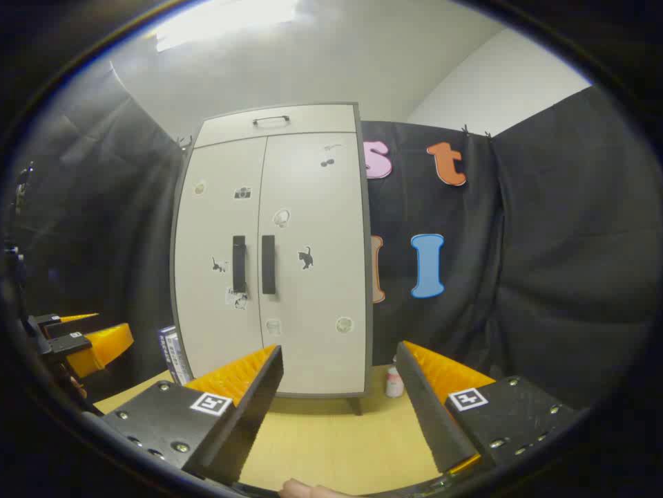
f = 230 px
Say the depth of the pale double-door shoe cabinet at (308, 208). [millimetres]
515 mm or so.
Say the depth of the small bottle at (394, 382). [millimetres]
583 mm or so.
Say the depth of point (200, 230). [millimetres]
506 mm or so.
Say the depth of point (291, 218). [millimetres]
513 mm or so.
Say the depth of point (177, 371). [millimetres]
538 mm or so.
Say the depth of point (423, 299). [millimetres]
860 mm or so.
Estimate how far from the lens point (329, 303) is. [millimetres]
Around 496 mm.
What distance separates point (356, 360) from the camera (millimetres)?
The depth is 485 mm.
